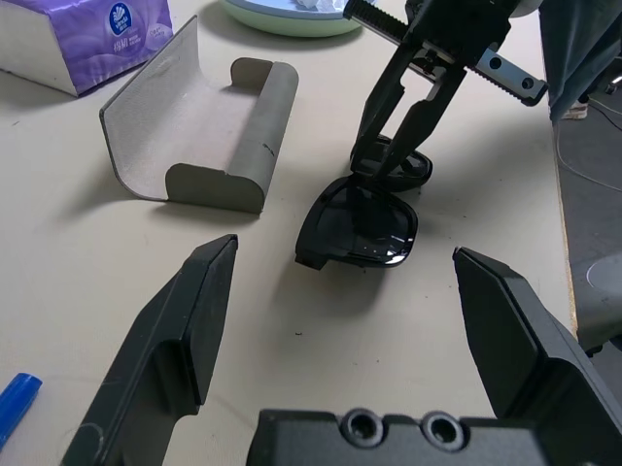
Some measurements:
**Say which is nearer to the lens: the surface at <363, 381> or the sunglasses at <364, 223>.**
surface at <363, 381>

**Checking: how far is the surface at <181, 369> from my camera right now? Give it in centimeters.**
8.3

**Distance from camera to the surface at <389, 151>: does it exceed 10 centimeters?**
yes

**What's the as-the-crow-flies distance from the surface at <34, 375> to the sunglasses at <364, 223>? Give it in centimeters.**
17.4

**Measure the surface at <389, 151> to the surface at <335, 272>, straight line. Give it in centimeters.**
8.2

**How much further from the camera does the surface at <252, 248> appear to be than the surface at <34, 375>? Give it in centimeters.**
6.0

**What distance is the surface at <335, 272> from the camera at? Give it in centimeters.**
22.0

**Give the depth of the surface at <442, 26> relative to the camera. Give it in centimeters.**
20.1

